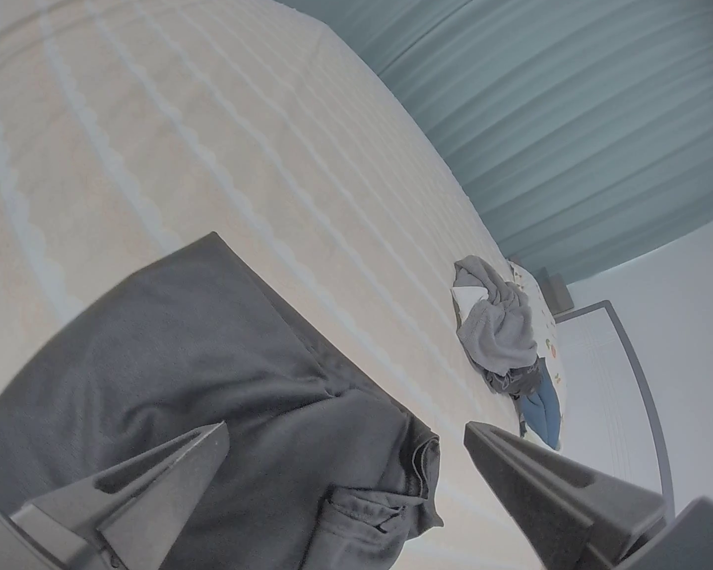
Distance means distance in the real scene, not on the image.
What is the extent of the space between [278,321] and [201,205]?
112 millimetres

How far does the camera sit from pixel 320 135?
1.161ft

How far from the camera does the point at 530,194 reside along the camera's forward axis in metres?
1.278

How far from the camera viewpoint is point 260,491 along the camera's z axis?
0.390ft

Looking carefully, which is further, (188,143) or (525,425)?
(525,425)

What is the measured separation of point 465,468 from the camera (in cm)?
29.6

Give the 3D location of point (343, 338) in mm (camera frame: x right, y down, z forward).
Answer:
(-12, 49, 232)

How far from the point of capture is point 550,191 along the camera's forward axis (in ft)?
4.008

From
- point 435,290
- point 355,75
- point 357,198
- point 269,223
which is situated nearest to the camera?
point 269,223

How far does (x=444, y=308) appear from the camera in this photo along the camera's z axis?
1.377 feet

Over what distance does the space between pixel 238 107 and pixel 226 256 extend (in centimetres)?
21.2

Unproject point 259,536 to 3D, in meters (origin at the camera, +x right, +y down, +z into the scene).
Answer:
(-0.054, 0.144, 0.102)

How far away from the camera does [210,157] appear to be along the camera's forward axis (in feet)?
0.656

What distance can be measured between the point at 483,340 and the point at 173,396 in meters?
0.431

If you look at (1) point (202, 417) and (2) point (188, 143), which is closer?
(1) point (202, 417)

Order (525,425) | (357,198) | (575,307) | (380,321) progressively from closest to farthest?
(380,321) < (357,198) < (525,425) < (575,307)

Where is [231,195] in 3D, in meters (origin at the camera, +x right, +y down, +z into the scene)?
(-0.106, -0.079, 0.203)

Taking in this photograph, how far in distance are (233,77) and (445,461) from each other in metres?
0.568

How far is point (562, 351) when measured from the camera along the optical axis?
1.074 metres

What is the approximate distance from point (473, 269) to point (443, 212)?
220 millimetres

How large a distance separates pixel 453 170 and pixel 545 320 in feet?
3.098

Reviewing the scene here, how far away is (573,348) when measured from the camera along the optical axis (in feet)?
3.413

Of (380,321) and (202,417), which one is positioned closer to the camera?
(202,417)
